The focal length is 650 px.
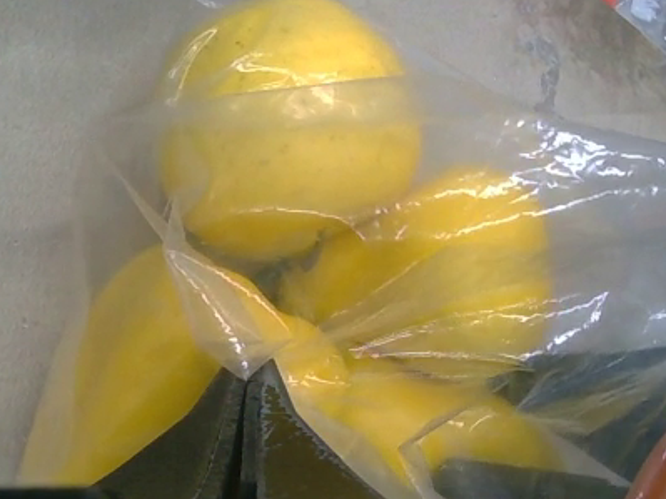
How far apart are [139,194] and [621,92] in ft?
0.99

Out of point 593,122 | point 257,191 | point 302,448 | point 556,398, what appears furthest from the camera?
point 593,122

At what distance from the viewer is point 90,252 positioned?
19.9cm

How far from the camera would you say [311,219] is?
0.19m

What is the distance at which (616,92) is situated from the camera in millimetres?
386

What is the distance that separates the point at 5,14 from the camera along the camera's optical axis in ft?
0.63

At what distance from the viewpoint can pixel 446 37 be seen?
308mm

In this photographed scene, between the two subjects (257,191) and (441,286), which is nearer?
(257,191)

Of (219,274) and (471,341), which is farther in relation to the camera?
(471,341)

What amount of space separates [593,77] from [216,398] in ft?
1.09

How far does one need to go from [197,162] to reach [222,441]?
102 mm

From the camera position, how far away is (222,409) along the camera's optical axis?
0.353 ft

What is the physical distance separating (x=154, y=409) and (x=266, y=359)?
0.03 m

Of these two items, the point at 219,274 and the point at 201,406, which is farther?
the point at 219,274

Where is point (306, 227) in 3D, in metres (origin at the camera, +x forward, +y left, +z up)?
(0.188, 0.008, 0.006)

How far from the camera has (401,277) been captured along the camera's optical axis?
0.694 ft

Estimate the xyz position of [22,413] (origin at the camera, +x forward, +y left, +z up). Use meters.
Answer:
(0.182, 0.091, -0.048)

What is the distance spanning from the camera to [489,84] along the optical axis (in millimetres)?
322

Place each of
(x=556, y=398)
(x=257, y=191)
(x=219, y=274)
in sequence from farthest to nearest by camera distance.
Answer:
1. (x=556, y=398)
2. (x=257, y=191)
3. (x=219, y=274)

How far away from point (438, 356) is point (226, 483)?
14.7 centimetres

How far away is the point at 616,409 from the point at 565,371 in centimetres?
2.2

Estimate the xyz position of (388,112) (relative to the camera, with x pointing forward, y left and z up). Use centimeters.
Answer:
(19.4, -1.6, 4.0)

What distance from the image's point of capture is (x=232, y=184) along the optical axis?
0.581ft
